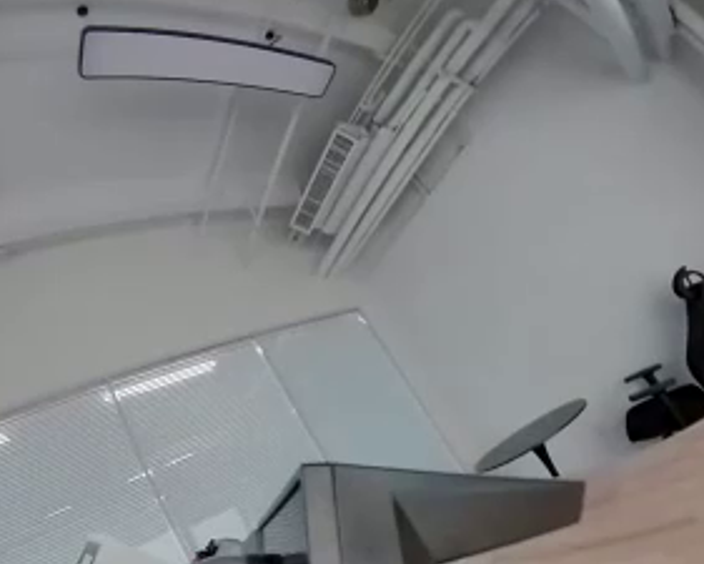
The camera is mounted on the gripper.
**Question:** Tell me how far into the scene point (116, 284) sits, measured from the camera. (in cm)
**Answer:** 257.2 centimetres.

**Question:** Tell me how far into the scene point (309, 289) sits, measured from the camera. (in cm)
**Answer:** Depth: 338.6 centimetres.

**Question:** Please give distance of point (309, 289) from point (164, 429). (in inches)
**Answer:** About 68.4 inches.

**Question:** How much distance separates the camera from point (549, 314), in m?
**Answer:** Around 2.513 metres.

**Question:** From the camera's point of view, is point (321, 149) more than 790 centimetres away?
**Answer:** No

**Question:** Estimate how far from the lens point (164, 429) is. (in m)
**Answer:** Maybe 2.075 metres.

